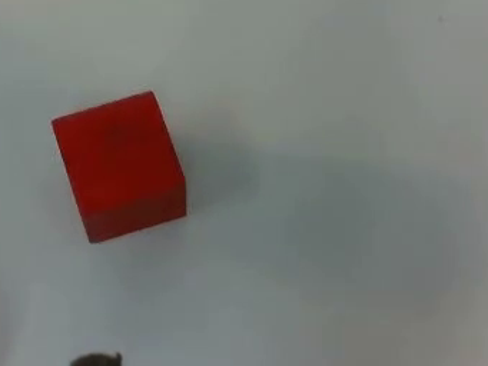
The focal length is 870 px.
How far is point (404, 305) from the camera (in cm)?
40.8
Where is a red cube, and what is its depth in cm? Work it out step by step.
Location: (125, 175)
Endpoints: (103, 105), (141, 228)
Size in the image = sqrt((141 - 103)**2 + (228 - 105)**2) = 129 px
Real size ~ 6.2 cm
Distance = focal length * real size / size in the image = 870 * 6.2 / 129 = 41.8 cm
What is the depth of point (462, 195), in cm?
42.7
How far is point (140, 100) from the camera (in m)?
0.396
